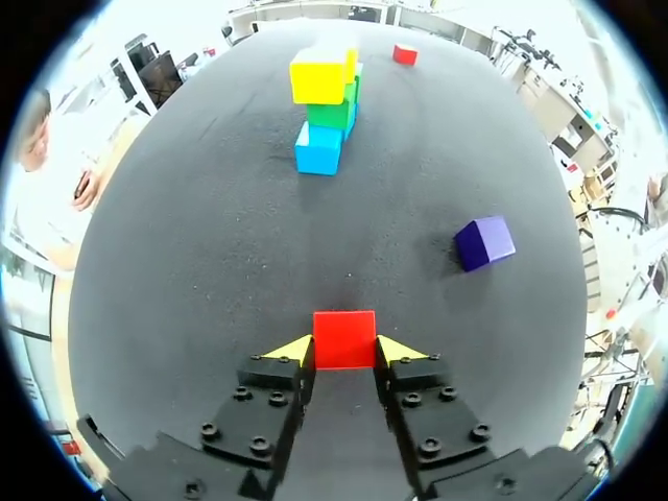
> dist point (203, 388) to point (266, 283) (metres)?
Approximately 0.095 meters.
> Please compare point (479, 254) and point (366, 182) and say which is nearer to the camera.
Point (479, 254).
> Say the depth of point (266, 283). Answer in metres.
Approximately 0.138 meters.
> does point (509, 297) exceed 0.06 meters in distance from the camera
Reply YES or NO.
YES.
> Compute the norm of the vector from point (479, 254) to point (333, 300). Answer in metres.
Approximately 0.103 meters.
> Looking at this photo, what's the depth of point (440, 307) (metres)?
Approximately 0.138 meters.
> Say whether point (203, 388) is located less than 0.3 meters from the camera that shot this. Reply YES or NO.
YES.
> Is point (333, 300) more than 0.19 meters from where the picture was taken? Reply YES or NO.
NO.
